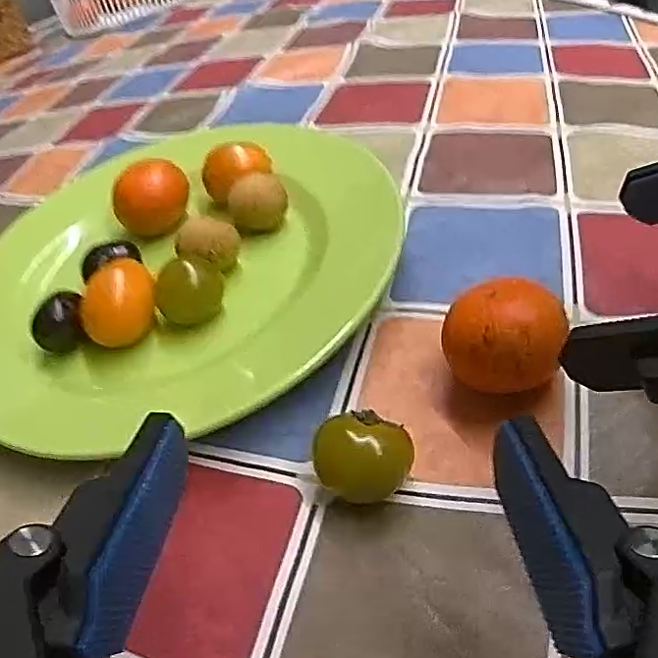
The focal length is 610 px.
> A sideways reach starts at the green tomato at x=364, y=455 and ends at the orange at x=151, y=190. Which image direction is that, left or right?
left
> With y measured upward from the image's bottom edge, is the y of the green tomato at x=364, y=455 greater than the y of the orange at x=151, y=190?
no
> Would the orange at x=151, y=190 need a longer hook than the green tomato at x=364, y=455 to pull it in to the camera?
yes
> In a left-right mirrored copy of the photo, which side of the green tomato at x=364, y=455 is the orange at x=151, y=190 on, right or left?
right
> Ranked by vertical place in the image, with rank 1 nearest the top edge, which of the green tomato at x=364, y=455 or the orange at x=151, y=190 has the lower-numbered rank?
the orange
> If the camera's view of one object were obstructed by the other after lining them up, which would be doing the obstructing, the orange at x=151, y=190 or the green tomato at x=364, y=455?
the green tomato
